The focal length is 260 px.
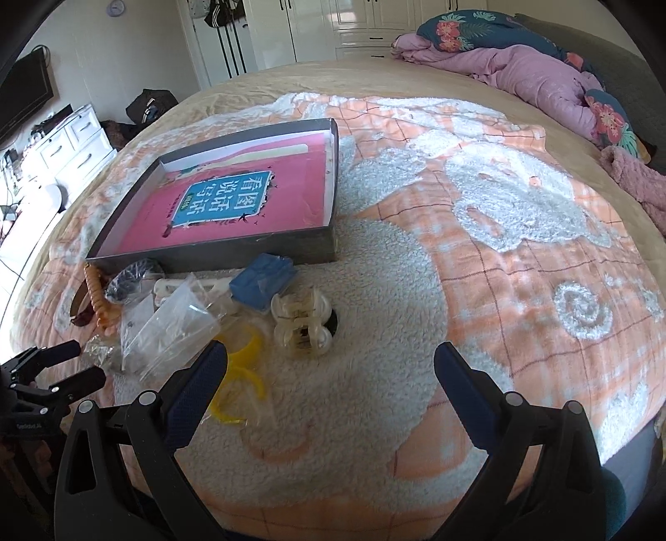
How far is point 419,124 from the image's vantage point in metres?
0.338

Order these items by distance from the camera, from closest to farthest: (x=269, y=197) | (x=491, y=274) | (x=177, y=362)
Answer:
(x=177, y=362) → (x=491, y=274) → (x=269, y=197)

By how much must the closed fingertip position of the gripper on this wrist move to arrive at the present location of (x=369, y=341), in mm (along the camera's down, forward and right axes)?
(6, 27, 24)

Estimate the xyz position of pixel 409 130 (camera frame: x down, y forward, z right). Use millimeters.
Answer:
(-212, 321, 116)

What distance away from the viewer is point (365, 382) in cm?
14.1

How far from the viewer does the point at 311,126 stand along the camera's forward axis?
318 mm

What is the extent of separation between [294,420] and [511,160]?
1.284ft

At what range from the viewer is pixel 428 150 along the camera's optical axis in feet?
0.999

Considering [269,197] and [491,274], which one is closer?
[491,274]

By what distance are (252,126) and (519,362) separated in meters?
0.541

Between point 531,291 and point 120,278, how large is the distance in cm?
36.8

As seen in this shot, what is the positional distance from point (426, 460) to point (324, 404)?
69 millimetres

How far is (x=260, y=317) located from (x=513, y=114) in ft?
2.546

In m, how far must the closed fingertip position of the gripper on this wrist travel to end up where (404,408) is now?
0.058

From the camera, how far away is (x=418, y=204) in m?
0.225

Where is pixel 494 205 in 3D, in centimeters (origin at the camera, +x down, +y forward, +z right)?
(-7.3, 22.5, 17.5)

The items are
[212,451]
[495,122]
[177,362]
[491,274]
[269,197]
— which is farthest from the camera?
[495,122]

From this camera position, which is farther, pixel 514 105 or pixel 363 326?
pixel 514 105

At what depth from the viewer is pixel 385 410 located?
12.9 cm

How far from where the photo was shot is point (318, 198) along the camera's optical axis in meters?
0.260

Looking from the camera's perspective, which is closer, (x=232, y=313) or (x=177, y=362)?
(x=177, y=362)

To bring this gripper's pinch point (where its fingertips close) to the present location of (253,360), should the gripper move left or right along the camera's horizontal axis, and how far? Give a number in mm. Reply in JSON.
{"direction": "left", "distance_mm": 50}

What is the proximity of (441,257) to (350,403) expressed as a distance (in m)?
0.124

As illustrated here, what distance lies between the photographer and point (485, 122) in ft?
1.107

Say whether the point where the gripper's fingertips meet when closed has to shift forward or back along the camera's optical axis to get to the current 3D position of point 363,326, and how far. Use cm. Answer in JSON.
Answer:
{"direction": "forward", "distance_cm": 3.7}

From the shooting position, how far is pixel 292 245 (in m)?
0.191

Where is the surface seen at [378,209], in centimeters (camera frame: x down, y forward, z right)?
(-6.1, 23.4, 4.5)
